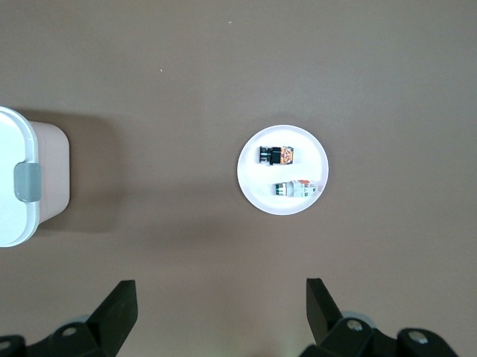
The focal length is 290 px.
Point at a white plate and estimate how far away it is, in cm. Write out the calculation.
Position in the image: (257, 178)
Edge pixels: (237, 169), (328, 169)
Span in the image = 328 - 237 = 91 px
Actual span ≈ 18.6 cm
Distance from the camera = focal length · actual span / span in the image = 290 · 18.6 / 91 = 59.3 cm
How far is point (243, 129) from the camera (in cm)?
59.6
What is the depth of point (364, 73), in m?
0.569
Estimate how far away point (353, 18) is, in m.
0.556
